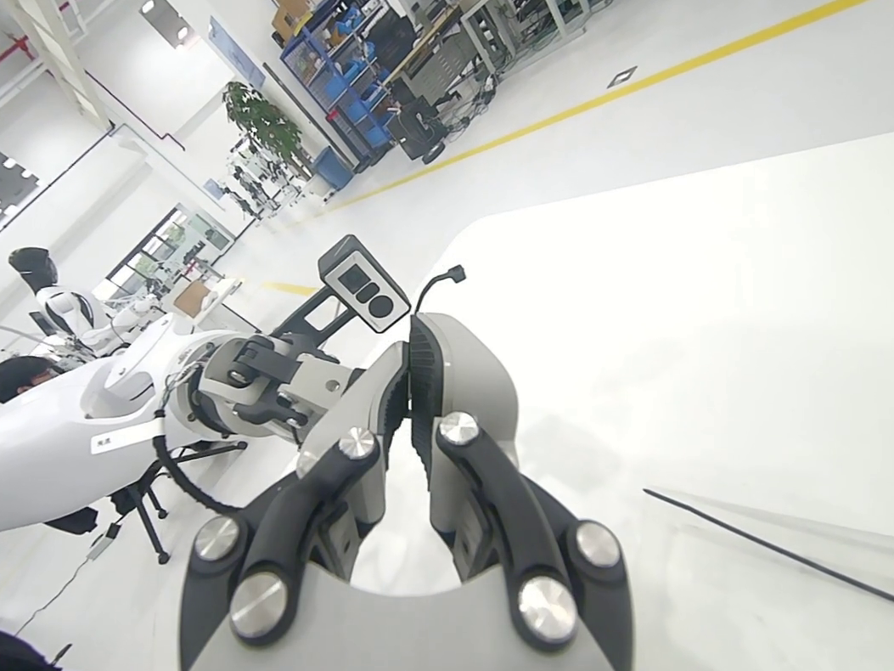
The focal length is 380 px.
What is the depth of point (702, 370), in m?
0.25
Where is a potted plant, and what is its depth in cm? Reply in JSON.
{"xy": [259, 119], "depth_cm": 486.5}
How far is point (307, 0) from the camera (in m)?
3.90
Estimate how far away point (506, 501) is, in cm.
7.2
